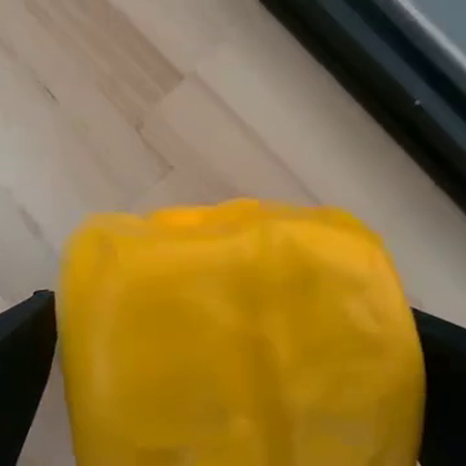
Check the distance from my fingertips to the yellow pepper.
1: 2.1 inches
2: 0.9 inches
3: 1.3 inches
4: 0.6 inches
3
